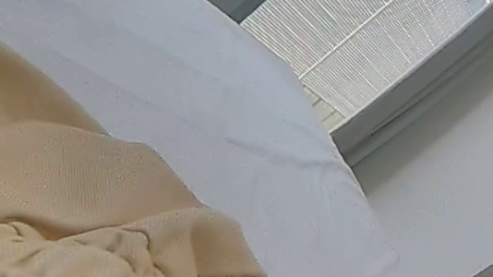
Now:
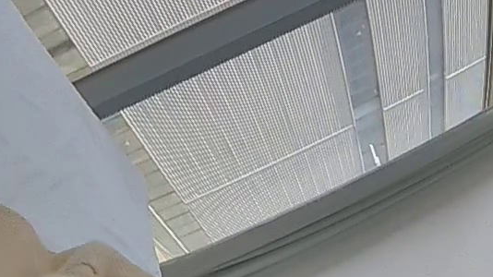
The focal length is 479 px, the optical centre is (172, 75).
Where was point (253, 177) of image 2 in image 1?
[387, 35]
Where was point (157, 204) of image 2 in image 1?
[305, 86]
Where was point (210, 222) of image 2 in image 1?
[356, 88]
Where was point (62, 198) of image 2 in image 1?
[251, 105]
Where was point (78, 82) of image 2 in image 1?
out of view
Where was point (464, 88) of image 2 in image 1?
out of view
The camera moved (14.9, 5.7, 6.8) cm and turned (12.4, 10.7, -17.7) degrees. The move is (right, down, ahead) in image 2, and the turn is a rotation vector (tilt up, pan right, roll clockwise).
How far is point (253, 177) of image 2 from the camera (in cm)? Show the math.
Match in image 1: (387, 35)
Lens distortion: too large to triangulate
Depth by eye ≈ 195.9 cm
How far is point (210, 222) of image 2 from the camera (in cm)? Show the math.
Match in image 1: (356, 88)
Lens distortion: too large to triangulate
Depth by eye ≈ 206.5 cm
